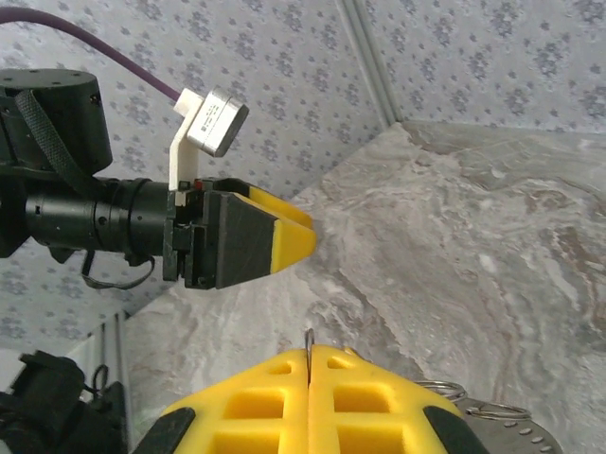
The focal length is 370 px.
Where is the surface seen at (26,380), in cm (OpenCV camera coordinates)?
(-29.2, 16.1, 38.4)

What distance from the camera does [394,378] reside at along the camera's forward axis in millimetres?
74

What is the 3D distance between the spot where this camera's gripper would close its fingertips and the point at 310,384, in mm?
22

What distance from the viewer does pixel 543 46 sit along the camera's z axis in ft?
1.686

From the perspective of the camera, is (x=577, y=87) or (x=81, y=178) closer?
(x=81, y=178)

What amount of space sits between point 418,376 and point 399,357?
3.0 centimetres

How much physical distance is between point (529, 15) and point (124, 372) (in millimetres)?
787

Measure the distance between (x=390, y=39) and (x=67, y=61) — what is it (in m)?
0.588

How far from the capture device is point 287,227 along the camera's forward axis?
229mm

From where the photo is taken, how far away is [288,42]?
73.4 cm

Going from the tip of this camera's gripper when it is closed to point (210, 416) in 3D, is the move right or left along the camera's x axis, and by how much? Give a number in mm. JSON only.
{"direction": "left", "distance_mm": 17}

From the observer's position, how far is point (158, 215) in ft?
0.834

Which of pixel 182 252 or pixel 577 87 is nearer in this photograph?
pixel 182 252

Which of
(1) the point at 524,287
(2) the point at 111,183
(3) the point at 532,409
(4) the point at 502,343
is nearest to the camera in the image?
(2) the point at 111,183

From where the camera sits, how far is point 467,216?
0.493m

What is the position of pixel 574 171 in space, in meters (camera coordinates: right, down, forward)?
(0.344, -0.071, 0.466)

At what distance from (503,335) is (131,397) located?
48.4 cm

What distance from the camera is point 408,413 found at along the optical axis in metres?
0.061

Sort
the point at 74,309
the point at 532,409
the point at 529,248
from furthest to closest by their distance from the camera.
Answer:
the point at 74,309 > the point at 529,248 > the point at 532,409

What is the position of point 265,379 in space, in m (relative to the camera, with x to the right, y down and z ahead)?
(-0.008, 0.031, 0.074)

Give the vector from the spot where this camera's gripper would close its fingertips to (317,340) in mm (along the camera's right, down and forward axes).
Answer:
(15, 101, 350)

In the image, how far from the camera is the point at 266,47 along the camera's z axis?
0.719 metres

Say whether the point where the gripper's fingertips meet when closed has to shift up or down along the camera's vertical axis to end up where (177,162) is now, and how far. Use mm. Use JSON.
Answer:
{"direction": "up", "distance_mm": 79}

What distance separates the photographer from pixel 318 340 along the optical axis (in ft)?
1.455

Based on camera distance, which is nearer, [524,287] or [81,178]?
[81,178]

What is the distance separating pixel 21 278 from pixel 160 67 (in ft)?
1.453

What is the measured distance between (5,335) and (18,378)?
362 mm
